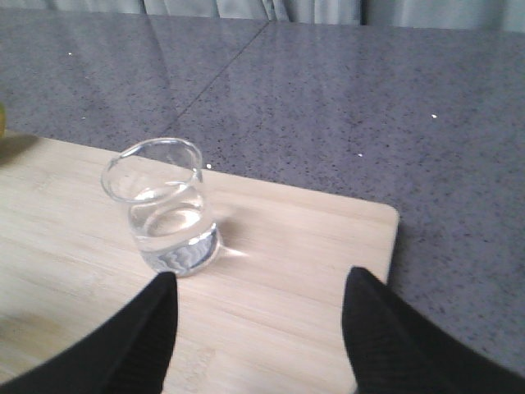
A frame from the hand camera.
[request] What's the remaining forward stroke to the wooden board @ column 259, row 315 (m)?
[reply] Around 0.061 metres forward.
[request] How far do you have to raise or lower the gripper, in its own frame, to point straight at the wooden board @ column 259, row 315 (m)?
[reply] Move 0.054 metres down.
